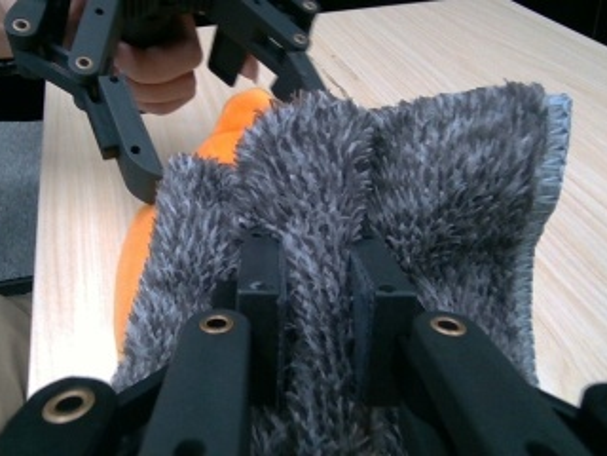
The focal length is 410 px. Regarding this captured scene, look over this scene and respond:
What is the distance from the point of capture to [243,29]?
174 millimetres

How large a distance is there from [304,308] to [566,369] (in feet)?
0.63

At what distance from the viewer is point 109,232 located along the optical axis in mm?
249

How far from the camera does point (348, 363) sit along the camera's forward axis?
0.08 meters

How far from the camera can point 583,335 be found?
0.755ft

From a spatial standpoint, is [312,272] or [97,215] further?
[97,215]

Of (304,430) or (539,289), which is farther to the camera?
(539,289)

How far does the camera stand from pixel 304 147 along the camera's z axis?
7.8cm

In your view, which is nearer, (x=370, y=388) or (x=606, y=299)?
(x=370, y=388)

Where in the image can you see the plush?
(232, 133)

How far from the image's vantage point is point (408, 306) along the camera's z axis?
0.241ft

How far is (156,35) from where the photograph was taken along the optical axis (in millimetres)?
190

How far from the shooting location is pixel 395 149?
0.09 m

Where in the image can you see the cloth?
[397,190]

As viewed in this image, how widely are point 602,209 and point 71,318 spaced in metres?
0.35

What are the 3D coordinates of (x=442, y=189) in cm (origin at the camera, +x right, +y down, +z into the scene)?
(2.8, -0.8, 8.6)

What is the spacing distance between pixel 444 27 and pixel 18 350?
55.5cm

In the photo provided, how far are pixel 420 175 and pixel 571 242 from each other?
0.24 m

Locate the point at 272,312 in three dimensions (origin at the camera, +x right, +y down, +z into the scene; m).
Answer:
(-0.006, 0.015, 0.071)
